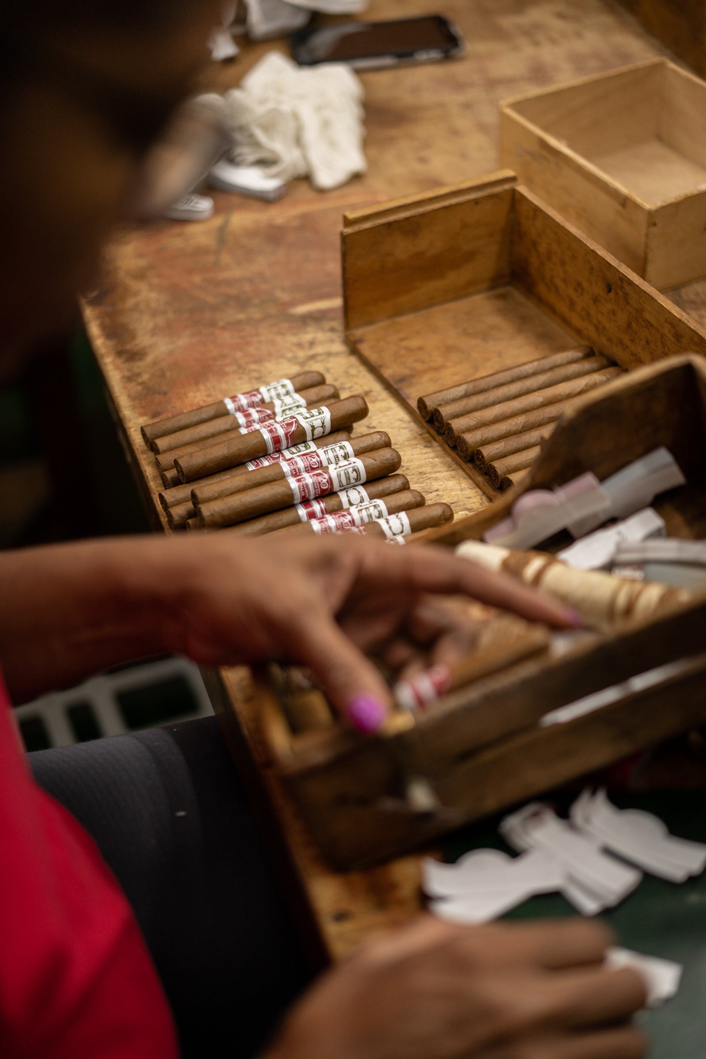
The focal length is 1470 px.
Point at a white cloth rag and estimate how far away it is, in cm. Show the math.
Pixel: (299, 121)
Endpoints: (226, 92), (362, 147)
Size in the image = √((362 - 226)² + (147 - 92)²) = 147 px
True size ≈ 11.5 cm
Distance from the camera = focal length · true size / size in the image = 1470 · 11.5 / 147 = 115.0 cm
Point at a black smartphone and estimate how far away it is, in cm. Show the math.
Pixel: (379, 42)
Endpoints: (292, 47), (462, 38)
Size in the image = √((462 - 292)² + (47 - 38)²) = 170 px
True size ≈ 15.0 cm
Distance from the camera = focal length · true size / size in the image = 1470 · 15.0 / 170 = 129.7 cm
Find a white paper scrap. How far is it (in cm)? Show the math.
Pixel: (650, 972)
Endpoints: (609, 949), (677, 990)
Size in the image = √((677 - 609)² + (990 - 949)²) = 79 px
True size ≈ 3.2 cm
Distance from the camera = focal length · true size / size in the image = 1470 · 3.2 / 79 = 59.5 cm
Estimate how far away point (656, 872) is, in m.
0.610
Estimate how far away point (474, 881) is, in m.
0.606
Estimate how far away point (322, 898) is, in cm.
60.5
